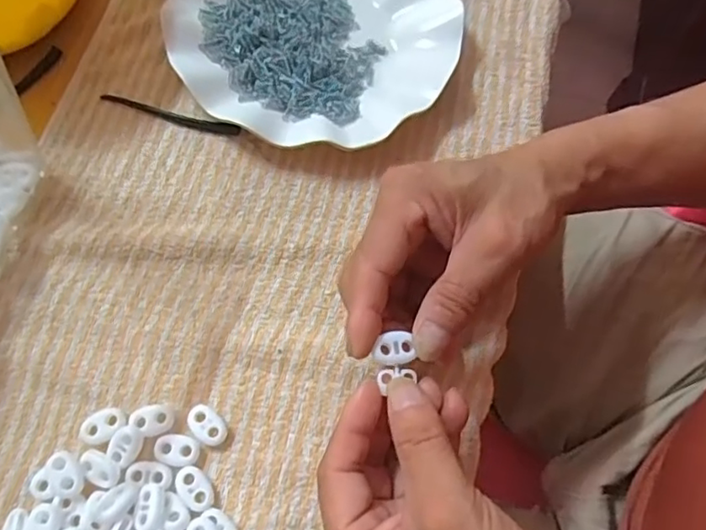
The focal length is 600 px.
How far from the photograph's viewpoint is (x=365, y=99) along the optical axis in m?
0.37

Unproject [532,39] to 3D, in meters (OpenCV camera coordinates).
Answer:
(0.120, -0.152, 0.413)

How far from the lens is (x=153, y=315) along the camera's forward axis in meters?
0.32

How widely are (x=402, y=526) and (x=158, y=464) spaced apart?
127 mm

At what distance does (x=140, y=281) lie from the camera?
327 mm

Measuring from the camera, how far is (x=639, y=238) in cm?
42.6

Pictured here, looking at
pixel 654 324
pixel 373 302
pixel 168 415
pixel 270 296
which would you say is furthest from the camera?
pixel 654 324

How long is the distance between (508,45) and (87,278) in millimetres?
307

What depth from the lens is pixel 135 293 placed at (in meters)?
0.32

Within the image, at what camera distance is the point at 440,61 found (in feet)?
1.22

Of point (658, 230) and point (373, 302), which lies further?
point (658, 230)

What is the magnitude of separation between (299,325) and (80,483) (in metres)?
0.13

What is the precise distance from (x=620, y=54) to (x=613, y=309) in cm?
91.9

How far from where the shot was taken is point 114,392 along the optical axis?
11.90 inches

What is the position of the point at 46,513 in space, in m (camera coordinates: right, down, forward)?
(-0.144, 0.117, 0.271)

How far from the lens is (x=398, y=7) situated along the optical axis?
40.5cm

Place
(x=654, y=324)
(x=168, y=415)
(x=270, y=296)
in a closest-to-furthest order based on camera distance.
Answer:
(x=168, y=415) < (x=270, y=296) < (x=654, y=324)

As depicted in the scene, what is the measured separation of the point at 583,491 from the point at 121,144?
0.36 meters

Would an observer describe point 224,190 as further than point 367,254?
Yes

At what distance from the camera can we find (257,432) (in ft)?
1.00

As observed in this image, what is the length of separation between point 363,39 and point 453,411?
248 mm

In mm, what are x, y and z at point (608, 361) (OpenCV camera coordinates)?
(170, 65, 407)

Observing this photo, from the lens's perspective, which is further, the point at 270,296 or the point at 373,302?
the point at 270,296
